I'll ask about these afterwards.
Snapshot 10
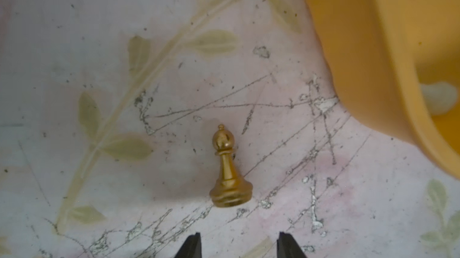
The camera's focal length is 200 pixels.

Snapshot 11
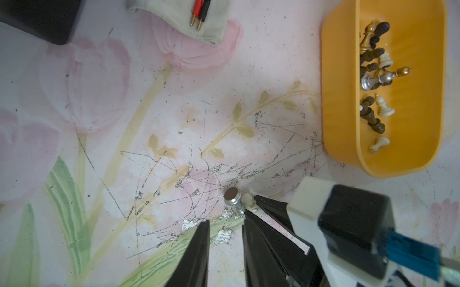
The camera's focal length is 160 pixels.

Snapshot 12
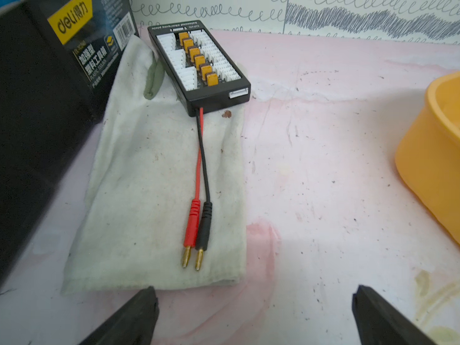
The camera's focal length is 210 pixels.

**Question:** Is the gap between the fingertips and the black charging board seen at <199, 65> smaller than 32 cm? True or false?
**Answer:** True.

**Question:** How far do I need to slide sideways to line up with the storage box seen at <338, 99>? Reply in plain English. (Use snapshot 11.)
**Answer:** 15.1 cm to the right to line up with the storage box seen at <338, 99>.

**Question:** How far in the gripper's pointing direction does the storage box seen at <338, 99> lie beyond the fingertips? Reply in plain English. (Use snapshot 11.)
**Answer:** Around 15.5 cm to go.

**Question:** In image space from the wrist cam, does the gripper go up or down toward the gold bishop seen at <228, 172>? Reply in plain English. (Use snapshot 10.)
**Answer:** Go up to aim at the gold bishop seen at <228, 172>.

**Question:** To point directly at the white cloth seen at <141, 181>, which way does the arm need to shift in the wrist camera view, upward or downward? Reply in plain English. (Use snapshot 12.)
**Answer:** I'd say up.

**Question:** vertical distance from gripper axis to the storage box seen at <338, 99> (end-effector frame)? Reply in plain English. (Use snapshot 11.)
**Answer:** Estimate: 3.5 cm up.

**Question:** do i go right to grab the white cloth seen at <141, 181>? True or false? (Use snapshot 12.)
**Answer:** False.

